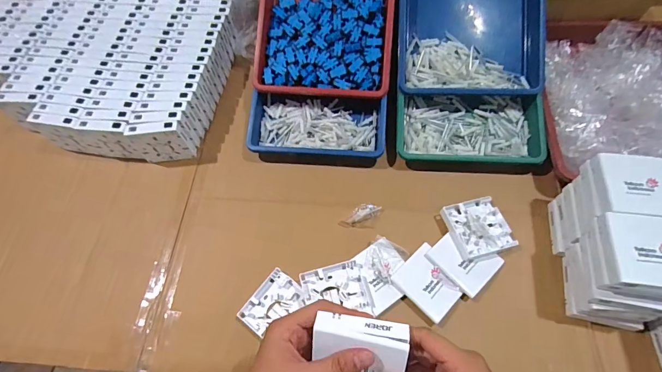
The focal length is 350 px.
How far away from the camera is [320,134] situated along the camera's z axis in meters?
0.621

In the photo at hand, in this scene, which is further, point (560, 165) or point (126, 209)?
point (126, 209)

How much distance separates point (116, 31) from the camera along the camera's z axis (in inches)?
27.02

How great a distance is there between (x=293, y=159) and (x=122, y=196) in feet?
1.006

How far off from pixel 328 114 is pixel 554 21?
46.6 cm

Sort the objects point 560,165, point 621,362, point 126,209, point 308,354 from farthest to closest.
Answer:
1. point 126,209
2. point 560,165
3. point 621,362
4. point 308,354

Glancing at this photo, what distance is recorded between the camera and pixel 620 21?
64.3 centimetres

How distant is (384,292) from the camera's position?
0.500 m

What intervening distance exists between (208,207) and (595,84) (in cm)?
68.4

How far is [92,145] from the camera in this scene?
0.625 metres

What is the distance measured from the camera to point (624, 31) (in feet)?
2.141

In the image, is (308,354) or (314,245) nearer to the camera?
(308,354)

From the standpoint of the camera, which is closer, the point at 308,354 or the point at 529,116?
the point at 308,354

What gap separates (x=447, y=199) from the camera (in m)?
0.597

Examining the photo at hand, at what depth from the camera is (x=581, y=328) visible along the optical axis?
475mm

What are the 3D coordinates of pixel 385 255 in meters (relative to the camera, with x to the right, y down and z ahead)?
(0.081, 0.103, 0.524)

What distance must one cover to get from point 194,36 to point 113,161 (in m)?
0.279

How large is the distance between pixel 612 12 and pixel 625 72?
11.5 cm

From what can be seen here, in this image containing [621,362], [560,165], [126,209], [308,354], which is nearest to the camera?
[308,354]

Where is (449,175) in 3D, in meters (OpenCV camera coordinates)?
(0.202, -0.018, 0.601)

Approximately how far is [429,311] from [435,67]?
402 millimetres

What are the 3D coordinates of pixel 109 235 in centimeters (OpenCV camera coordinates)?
(-36.1, 8.1, 57.4)

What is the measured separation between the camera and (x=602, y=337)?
47.0 cm
